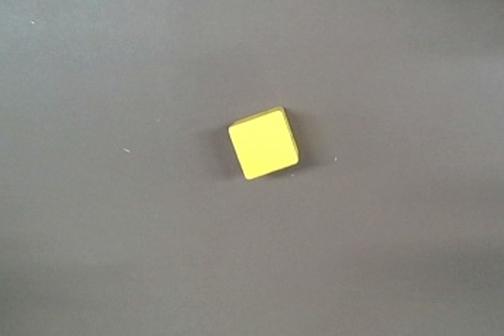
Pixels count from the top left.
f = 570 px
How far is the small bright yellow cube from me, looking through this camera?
~0.484 m
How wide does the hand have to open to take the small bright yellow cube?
~0.051 m
